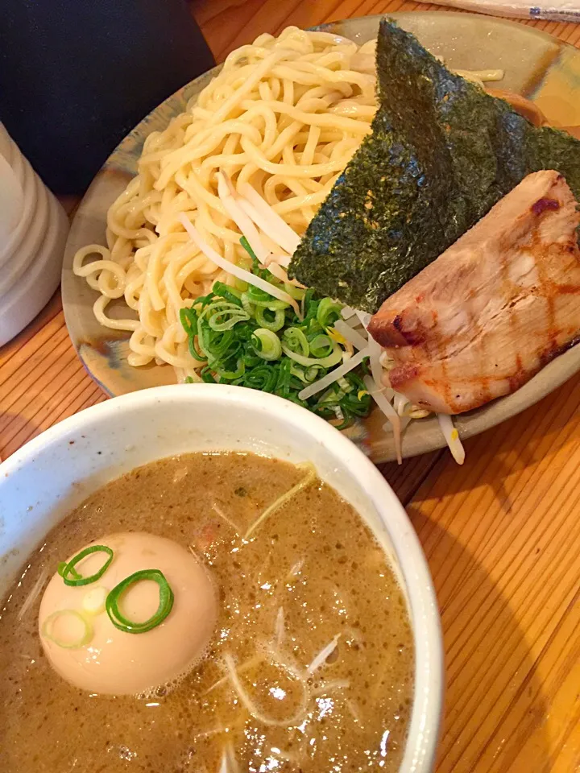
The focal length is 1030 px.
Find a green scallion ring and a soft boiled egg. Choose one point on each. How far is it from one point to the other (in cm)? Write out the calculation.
Green scallion ring: at (151, 620), depth ≈ 28.1 cm
Soft boiled egg: at (138, 603), depth ≈ 28.5 cm
Offset across the image ≈ 0.6 cm
Depth offset = 28.5 - 28.1 = 0.4 cm
Straight-line distance = √(offset across the image² + depth offset²) = √(0.6² + 0.4²) = 0.7 cm
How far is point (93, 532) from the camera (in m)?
0.308
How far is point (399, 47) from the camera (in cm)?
35.2
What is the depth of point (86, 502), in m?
0.314
